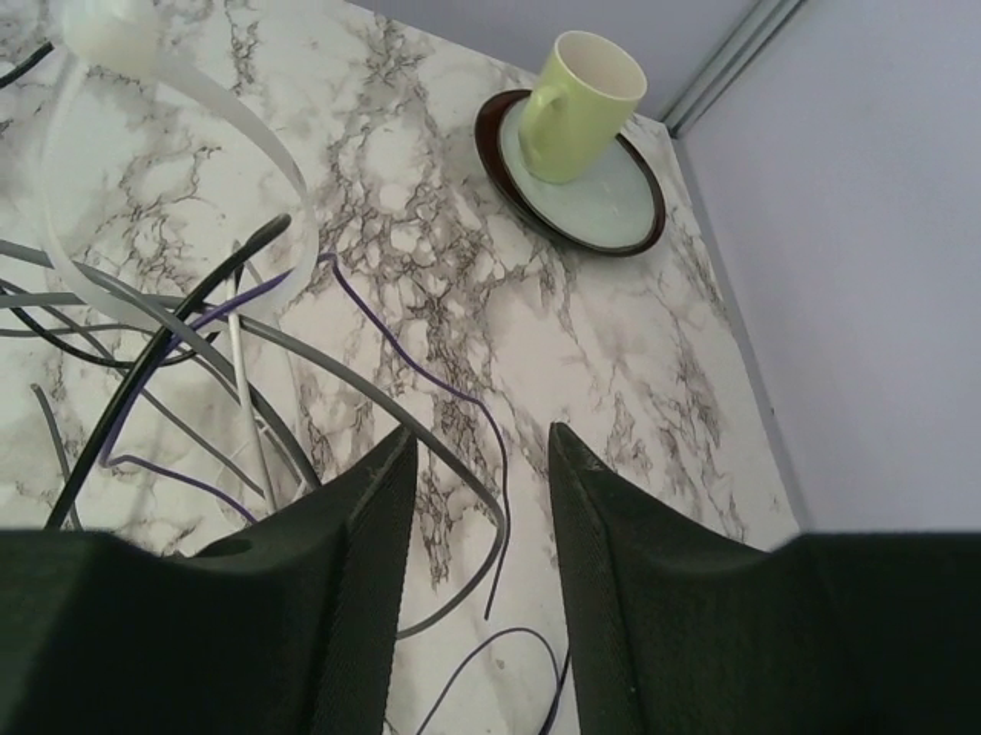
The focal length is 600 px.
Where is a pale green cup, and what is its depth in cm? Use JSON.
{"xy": [580, 121], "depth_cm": 47.7}
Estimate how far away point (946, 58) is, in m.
0.50
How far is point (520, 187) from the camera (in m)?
0.53
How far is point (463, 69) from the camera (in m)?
0.61
